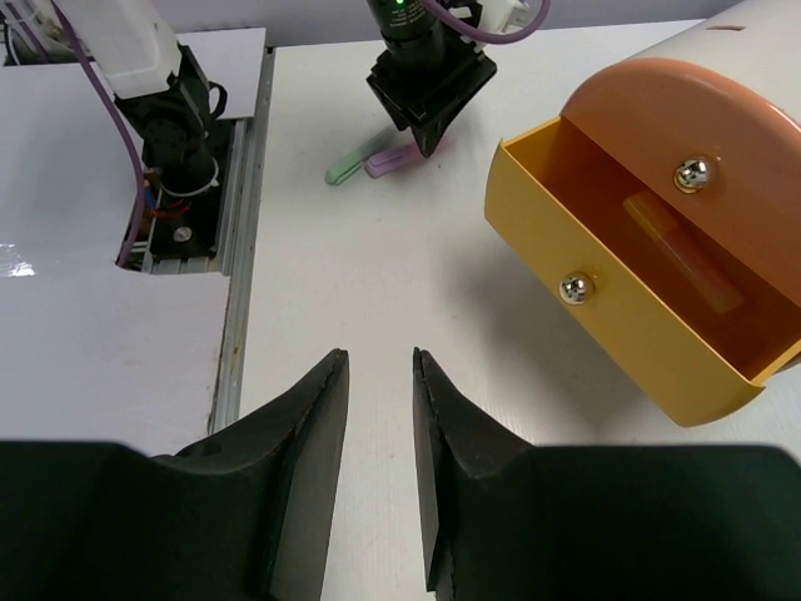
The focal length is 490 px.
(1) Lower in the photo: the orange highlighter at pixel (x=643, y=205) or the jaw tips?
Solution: the jaw tips
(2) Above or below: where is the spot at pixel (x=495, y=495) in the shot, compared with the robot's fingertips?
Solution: below
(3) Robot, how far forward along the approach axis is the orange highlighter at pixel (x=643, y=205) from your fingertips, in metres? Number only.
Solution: 0.230
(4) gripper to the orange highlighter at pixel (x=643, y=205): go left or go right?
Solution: right
